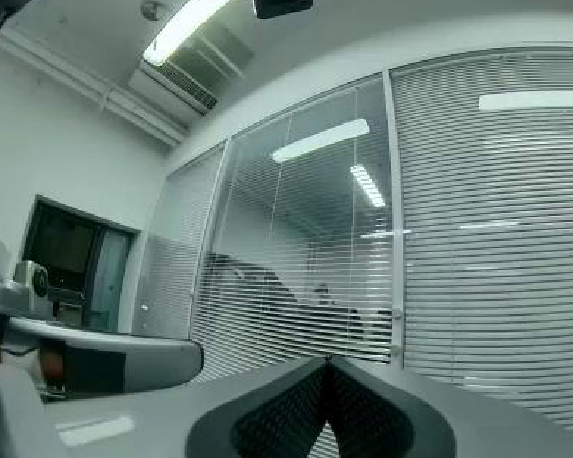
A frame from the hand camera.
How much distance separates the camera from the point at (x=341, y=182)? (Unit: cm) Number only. 94.0
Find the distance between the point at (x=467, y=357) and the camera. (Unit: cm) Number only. 41.9
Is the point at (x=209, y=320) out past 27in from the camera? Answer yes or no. Yes.
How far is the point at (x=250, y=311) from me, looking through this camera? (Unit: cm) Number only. 97.1
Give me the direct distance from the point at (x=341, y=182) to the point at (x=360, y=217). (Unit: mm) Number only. 206
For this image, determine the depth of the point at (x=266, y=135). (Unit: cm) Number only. 146.2
